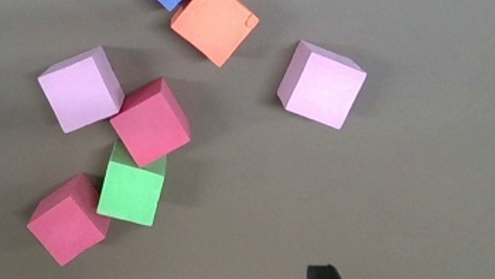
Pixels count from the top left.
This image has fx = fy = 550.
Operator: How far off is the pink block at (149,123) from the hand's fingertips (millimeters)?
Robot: Estimated at 380 mm.
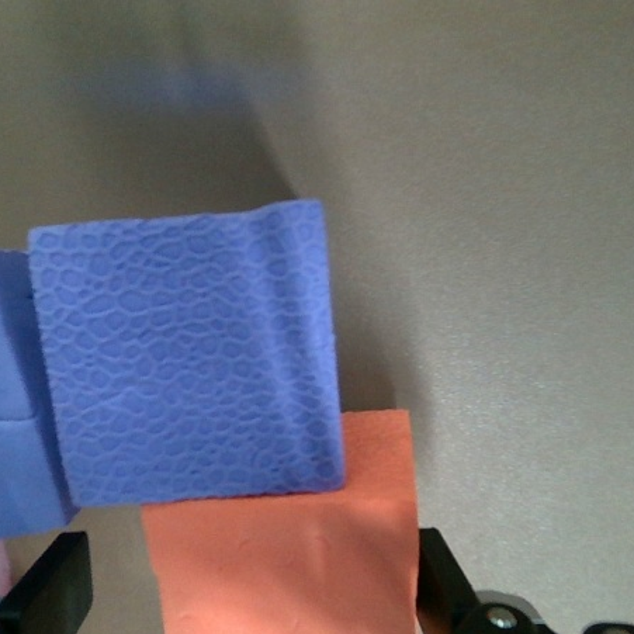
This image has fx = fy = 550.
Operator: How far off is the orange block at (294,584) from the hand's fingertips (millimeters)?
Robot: Estimated at 47 mm.
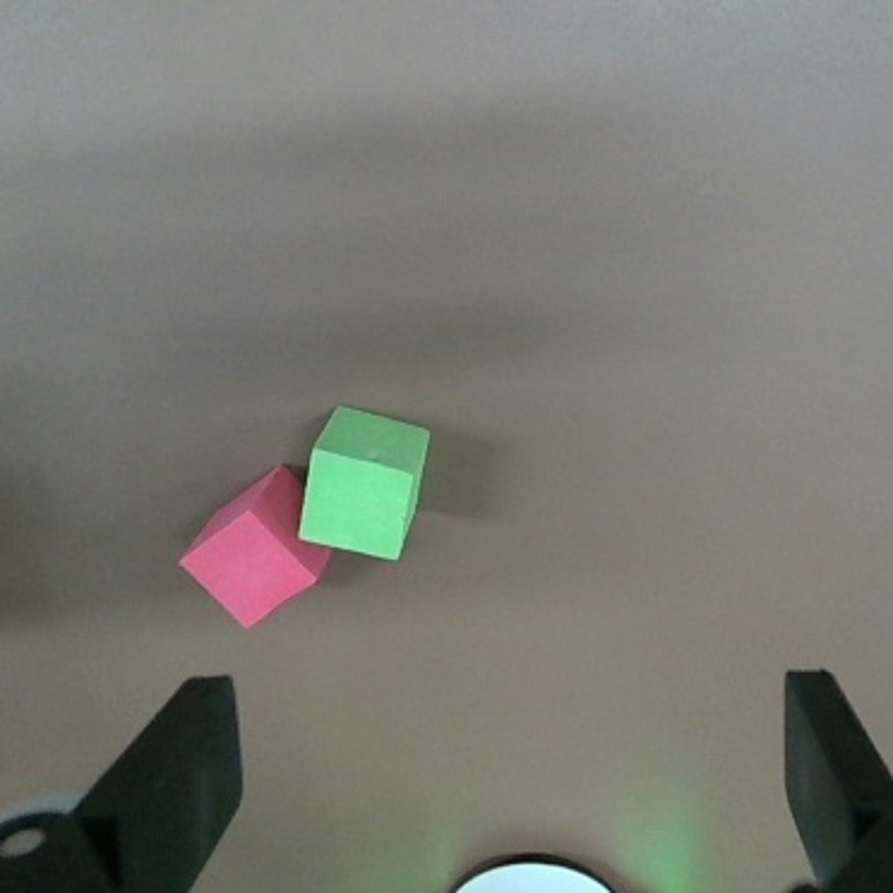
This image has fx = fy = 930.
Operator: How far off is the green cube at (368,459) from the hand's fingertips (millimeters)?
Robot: Estimated at 376 mm.
